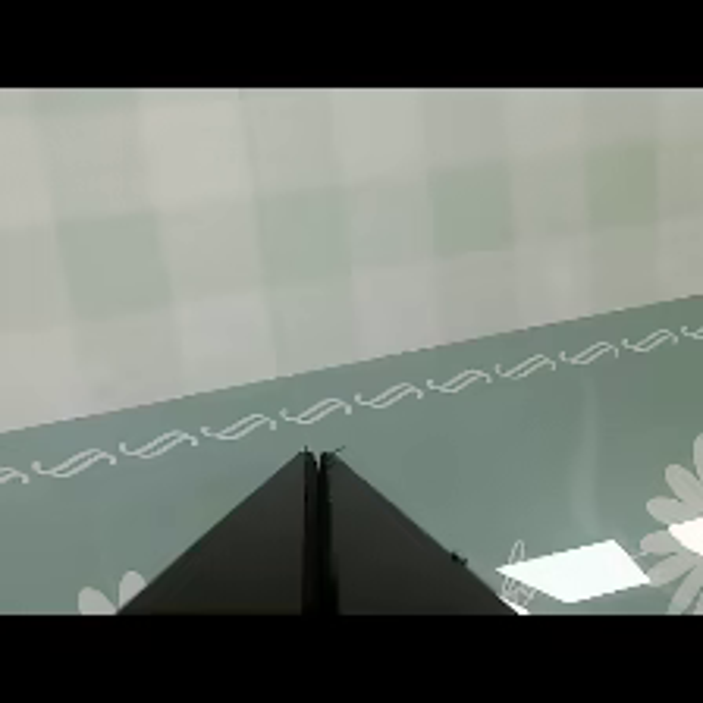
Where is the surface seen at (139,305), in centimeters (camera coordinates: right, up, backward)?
(-7.6, 2.3, -30.6)

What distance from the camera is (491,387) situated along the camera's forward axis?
0.36m

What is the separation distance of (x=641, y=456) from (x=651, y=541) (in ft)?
0.15

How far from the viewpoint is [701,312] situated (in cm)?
38.3

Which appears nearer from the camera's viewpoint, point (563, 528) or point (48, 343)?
point (48, 343)

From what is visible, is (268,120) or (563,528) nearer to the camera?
(268,120)

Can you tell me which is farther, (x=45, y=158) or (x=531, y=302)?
(x=531, y=302)

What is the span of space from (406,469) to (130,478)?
0.13 metres

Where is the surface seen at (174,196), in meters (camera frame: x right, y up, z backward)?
(-0.061, 0.067, -0.302)

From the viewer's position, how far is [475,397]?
14.06 inches

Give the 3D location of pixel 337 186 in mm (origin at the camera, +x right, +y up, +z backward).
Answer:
(4, 75, -319)

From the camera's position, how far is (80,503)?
31.6 centimetres

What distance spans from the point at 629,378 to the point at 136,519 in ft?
0.81

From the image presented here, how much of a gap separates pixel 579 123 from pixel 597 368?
11.7cm

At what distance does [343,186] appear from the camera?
0.32m

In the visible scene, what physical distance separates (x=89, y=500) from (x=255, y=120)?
172 mm

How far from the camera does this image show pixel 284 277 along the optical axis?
1.051ft

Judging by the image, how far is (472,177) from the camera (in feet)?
1.10

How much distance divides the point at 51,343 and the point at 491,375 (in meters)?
0.20

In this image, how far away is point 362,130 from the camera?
0.32m

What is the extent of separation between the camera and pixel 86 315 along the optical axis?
0.30 metres
